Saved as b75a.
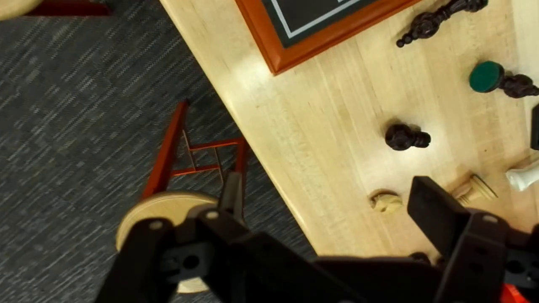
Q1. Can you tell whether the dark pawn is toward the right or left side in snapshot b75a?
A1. right

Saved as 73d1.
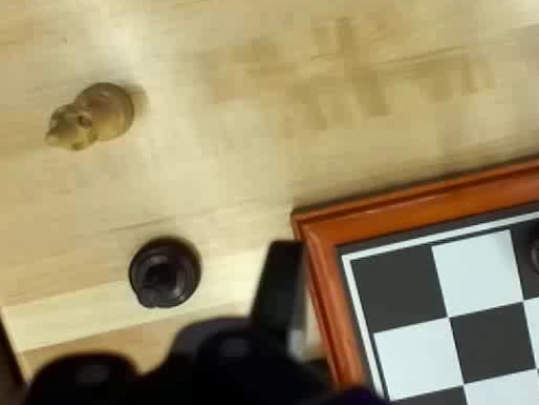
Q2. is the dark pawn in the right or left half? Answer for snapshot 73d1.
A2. left

